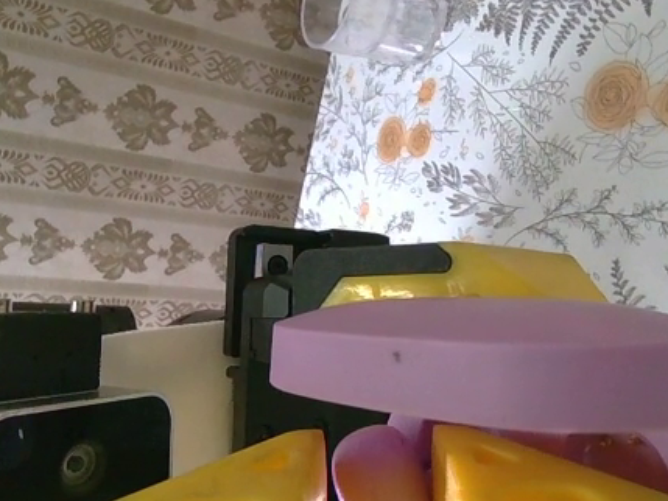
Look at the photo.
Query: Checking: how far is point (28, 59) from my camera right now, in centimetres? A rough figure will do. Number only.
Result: 58
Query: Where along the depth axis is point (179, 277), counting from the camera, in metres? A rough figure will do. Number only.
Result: 0.70
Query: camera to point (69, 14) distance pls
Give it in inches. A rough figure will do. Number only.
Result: 23
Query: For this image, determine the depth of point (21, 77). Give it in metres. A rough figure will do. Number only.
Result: 0.58
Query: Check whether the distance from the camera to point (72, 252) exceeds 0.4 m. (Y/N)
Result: Y
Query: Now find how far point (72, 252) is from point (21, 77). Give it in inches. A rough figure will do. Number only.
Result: 7
